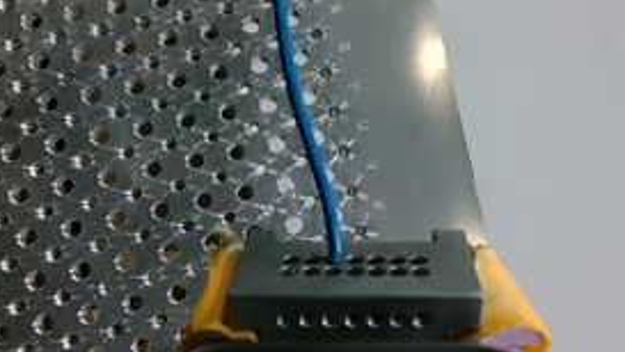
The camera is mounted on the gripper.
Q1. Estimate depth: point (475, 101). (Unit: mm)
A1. 345

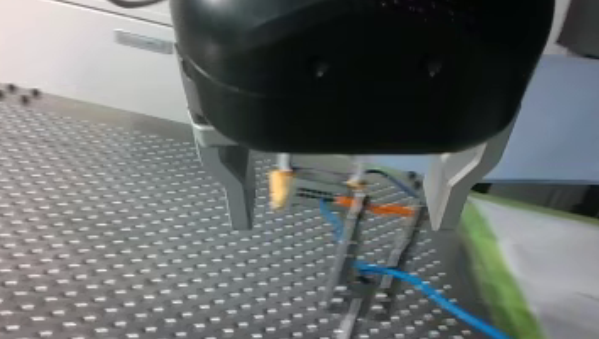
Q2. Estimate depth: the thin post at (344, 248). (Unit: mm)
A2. 223

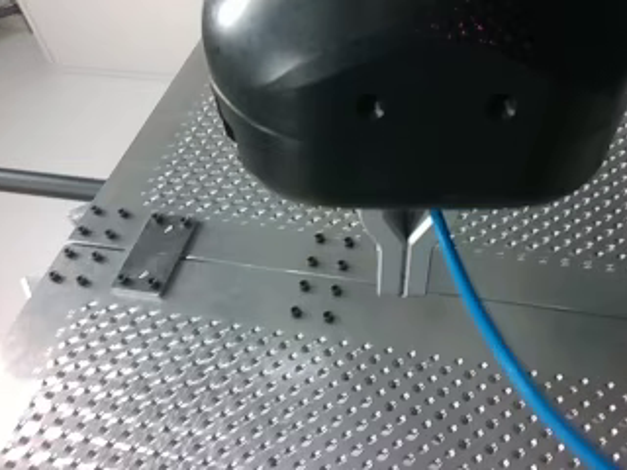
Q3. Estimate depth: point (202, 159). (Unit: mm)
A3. 695

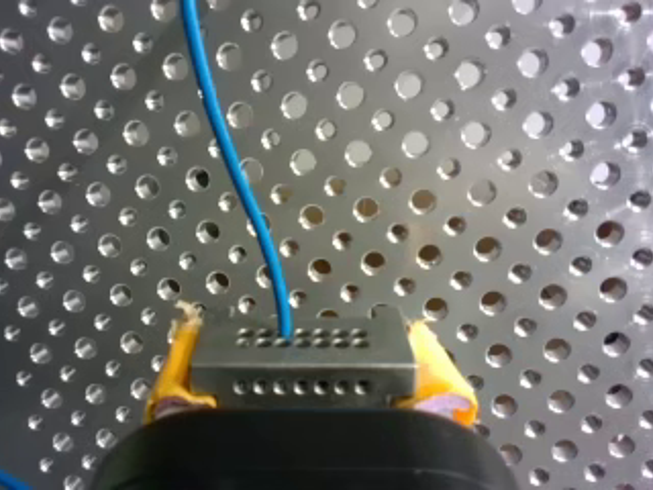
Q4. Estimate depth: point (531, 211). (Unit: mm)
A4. 218

